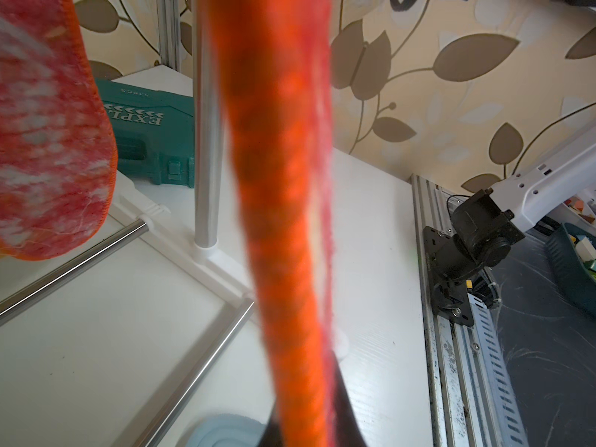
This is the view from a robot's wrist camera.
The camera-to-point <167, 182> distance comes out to 39.6 cm.
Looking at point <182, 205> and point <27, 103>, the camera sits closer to point <27, 103>.
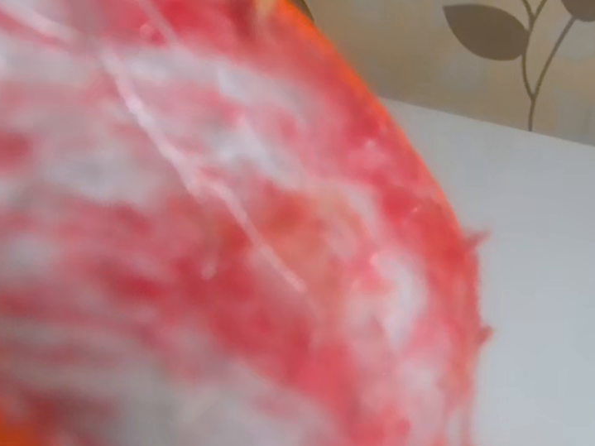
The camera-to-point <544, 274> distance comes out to 44.3 cm.
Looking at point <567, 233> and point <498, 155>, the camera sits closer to point <567, 233>.
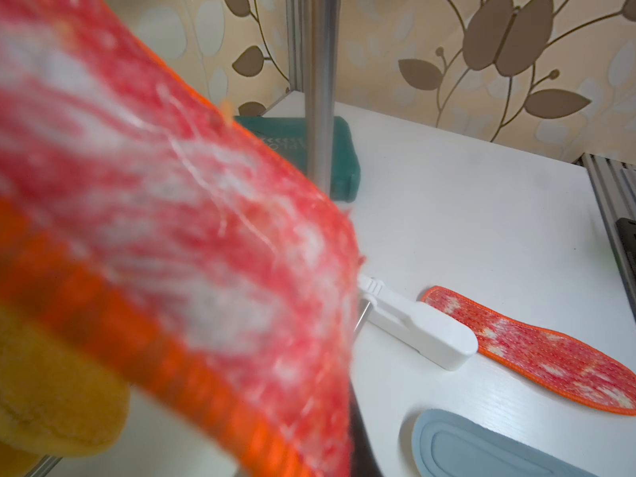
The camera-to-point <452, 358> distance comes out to 27.7 cm.
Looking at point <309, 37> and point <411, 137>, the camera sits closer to point <309, 37>.
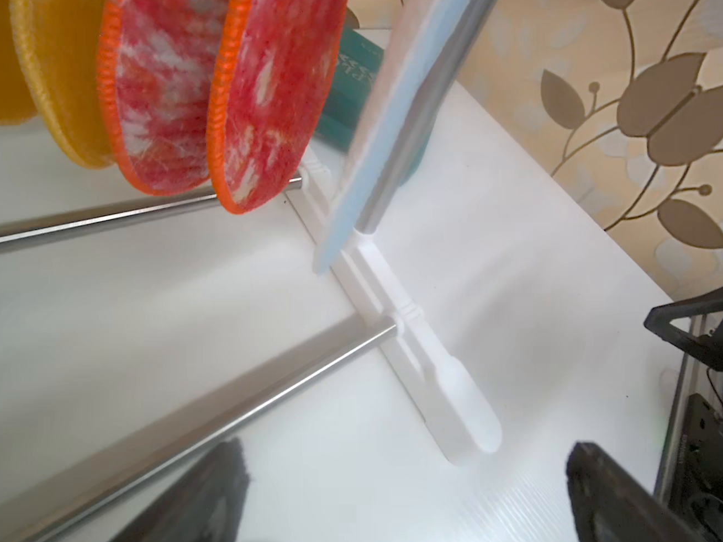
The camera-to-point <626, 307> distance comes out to 48.4 cm.
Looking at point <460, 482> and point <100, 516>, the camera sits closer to point <100, 516>.
